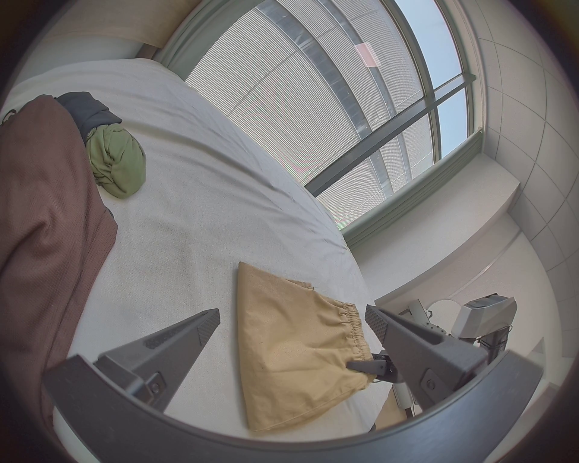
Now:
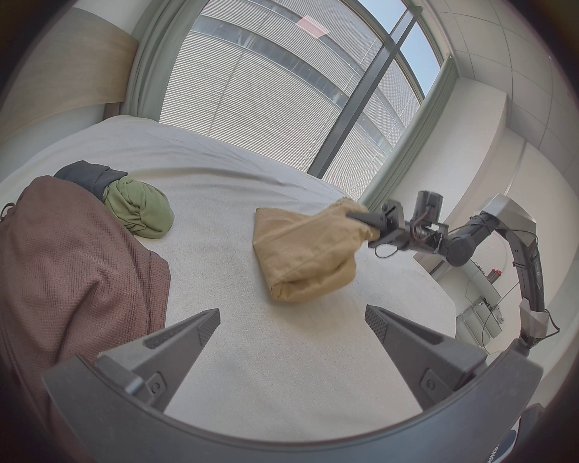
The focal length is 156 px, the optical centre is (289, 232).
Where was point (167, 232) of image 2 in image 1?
[130, 195]
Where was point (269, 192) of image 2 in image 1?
[256, 191]
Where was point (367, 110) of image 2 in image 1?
[384, 150]
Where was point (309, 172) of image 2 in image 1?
[307, 186]
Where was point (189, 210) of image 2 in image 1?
[164, 180]
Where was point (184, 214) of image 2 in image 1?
[156, 182]
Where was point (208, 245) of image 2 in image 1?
[165, 224]
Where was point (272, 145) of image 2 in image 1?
[283, 147]
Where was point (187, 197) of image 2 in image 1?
[168, 166]
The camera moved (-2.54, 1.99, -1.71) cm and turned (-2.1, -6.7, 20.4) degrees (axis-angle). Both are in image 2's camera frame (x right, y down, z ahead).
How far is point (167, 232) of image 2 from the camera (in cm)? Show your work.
In image 1: (130, 195)
Lens distortion: too large to triangulate
Estimated depth ≈ 20.8 cm
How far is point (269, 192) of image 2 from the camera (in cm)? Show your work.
In image 1: (256, 191)
Lens distortion: small
Corrected for the turn = (256, 191) rotated by (2.1, 6.7, -20.4) degrees = (261, 197)
Parallax in x = 261 − 269 = -8 px, too small to triangulate
Estimated depth ≈ 51.7 cm
